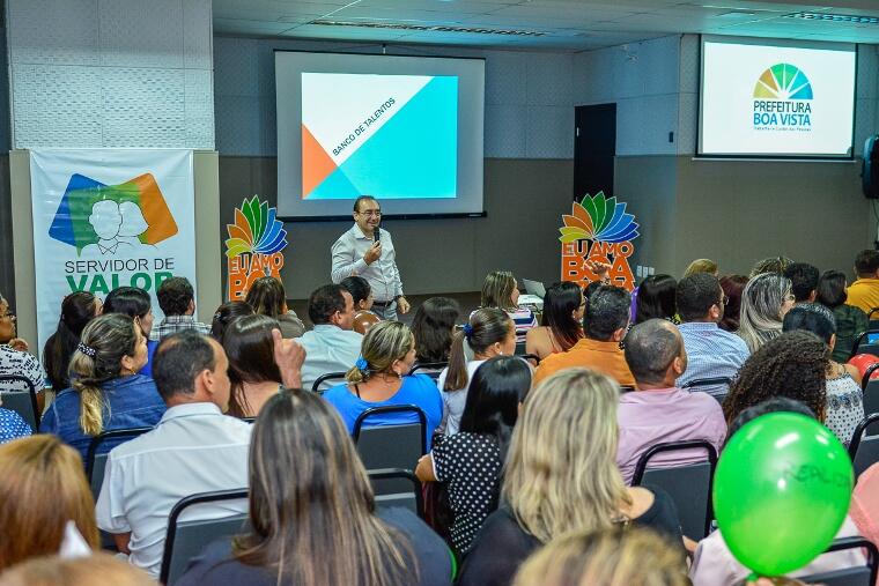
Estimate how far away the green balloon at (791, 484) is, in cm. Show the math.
Opposite edges: (783, 411), (783, 576)
Actual size ≈ 26.7 cm
Size in the image = 576 − 411 = 165 px
Focal length ≈ 950 px
Distance from the camera = focal length × actual size ÷ size in the image = 950 × 26.7 ÷ 165 = 153.7 cm
